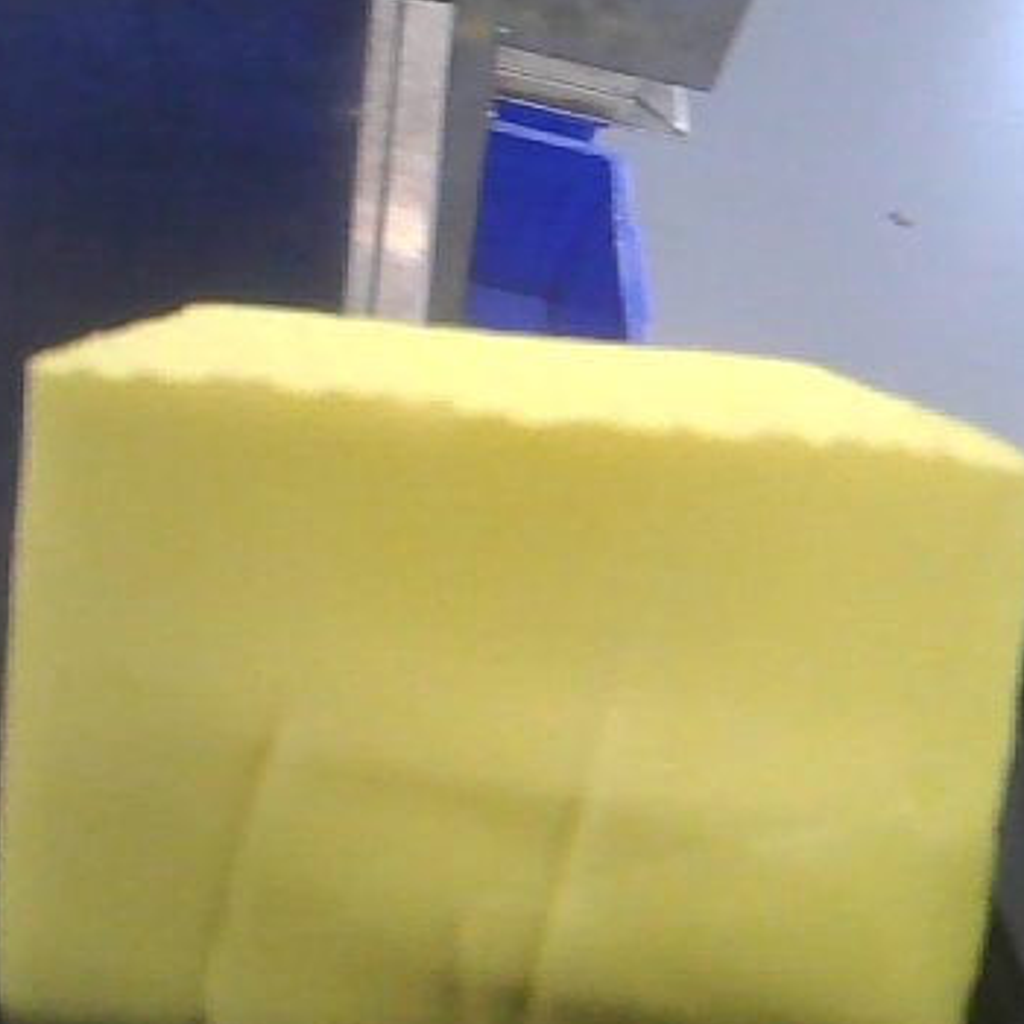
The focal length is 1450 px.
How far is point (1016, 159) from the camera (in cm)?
272.6
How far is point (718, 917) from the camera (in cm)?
7.8
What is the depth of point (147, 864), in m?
0.077
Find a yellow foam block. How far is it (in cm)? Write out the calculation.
Position in the image: (507, 689)
Endpoints: (6, 681), (1014, 725)
Apparent size = √((1014 − 6)² + (725 − 681)²) = 1009 px
True size ≈ 5.4 cm
Depth = focal length × true size ÷ apparent size = 1450 × 5.4 ÷ 1009 = 7.8 cm
